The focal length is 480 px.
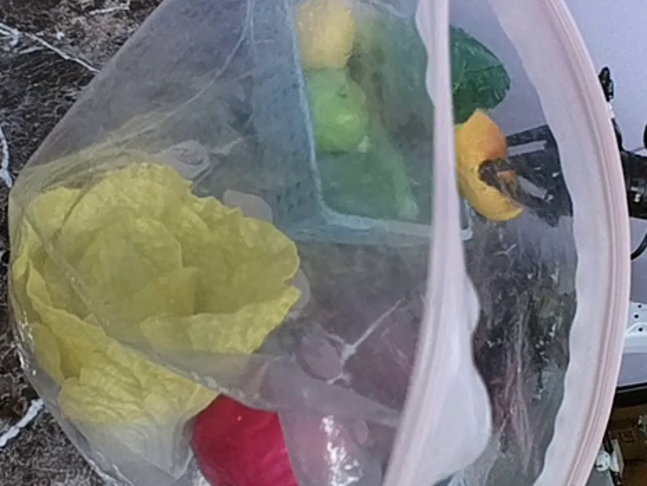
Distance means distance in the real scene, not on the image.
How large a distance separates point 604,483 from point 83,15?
109.6 cm

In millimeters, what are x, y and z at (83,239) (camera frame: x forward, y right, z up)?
(164, -90, 2)

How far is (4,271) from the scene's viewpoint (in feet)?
0.885

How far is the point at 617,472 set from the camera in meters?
0.781

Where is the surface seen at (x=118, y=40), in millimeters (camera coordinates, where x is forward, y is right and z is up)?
(376, -183, 183)

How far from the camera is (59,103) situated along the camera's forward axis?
0.326m

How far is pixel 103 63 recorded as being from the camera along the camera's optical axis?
361mm

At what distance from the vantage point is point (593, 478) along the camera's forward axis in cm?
71.6

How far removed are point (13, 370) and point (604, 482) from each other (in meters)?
0.985

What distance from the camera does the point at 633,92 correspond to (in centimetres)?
58.3

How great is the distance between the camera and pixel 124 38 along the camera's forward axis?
0.380 m

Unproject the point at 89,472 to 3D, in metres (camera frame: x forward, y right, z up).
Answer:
(0.265, -0.156, -0.152)

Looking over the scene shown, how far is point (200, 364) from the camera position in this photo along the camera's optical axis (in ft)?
0.479

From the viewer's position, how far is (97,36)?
1.189 feet

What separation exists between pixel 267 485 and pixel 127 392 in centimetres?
5.6

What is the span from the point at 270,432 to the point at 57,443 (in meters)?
0.207
